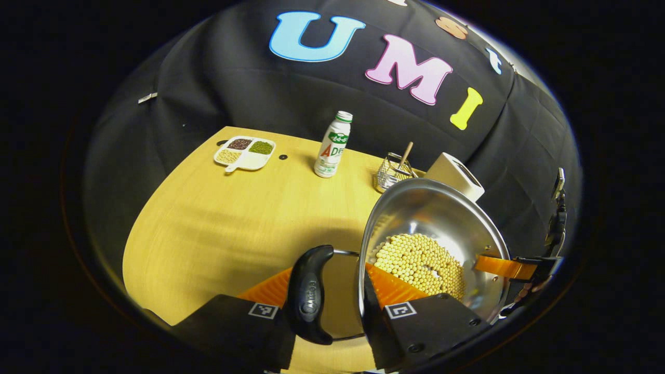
Query: Which is farther away in this picture, the point at <426, 152> or the point at <220, 269>?
Result: The point at <426, 152>
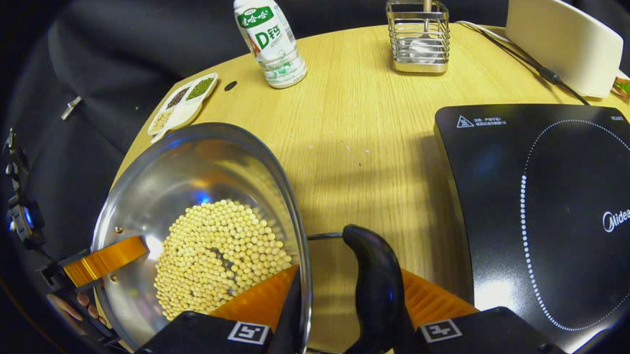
Query: Which is farther away in this picture, the point at <383, 29> or the point at <418, 240>?
Result: The point at <383, 29>
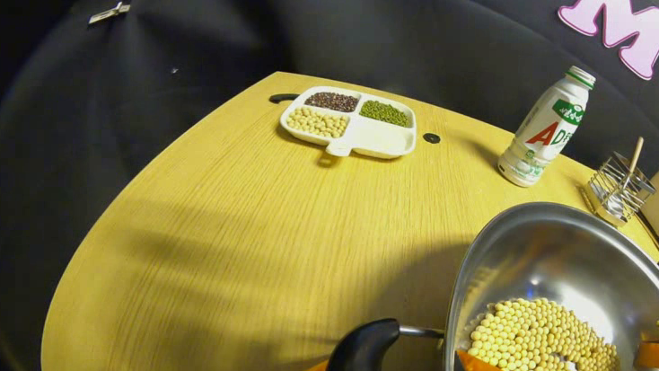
Query: Which is farther away in this picture, the point at <540, 39> or the point at <216, 242>?
Result: The point at <540, 39>
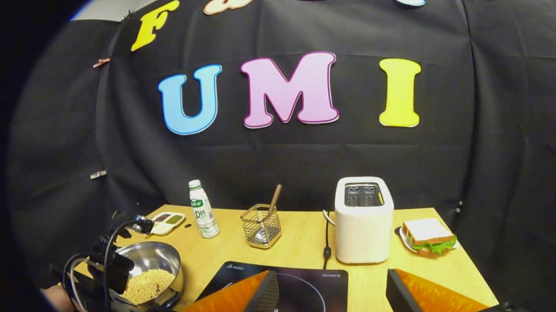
Query: Which is farther away in this picture, the point at <228, 104> or the point at <324, 259>?
Result: The point at <228, 104>
